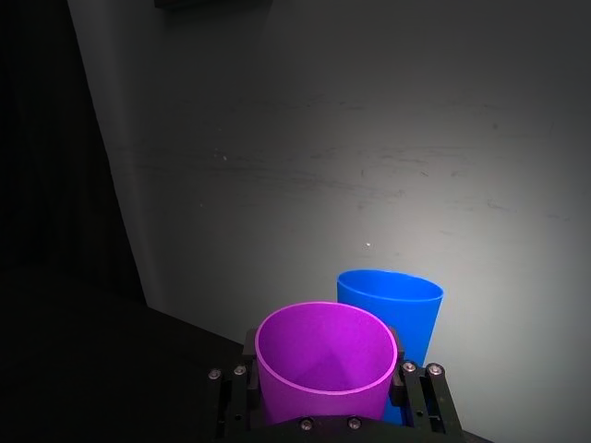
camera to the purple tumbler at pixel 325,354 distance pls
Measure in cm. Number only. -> 16.6
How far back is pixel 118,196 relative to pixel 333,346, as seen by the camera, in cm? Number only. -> 77.0
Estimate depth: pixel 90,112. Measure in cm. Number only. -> 79.6
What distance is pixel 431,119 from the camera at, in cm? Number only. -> 54.1
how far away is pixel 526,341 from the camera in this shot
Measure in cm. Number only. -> 56.6
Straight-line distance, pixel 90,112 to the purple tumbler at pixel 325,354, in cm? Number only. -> 84.0
